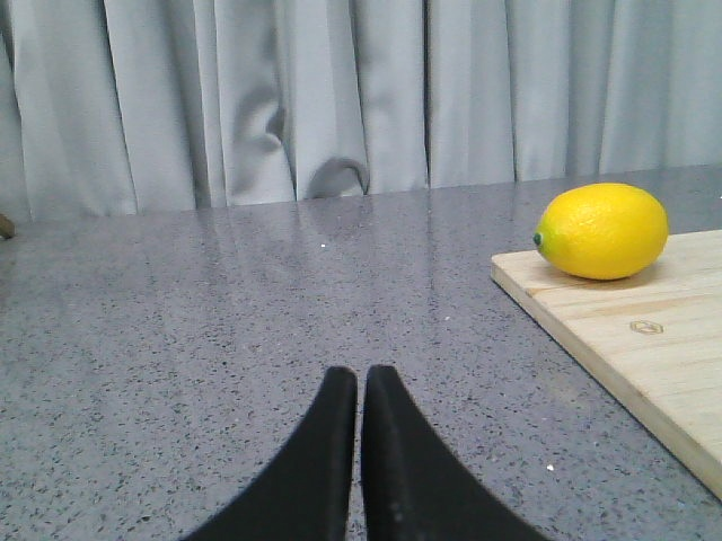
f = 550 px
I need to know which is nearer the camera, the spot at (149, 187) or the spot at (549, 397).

spot at (549, 397)

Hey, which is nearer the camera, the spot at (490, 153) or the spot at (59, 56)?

spot at (59, 56)

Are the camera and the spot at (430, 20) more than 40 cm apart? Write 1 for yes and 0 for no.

1

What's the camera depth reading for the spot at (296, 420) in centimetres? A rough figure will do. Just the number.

28

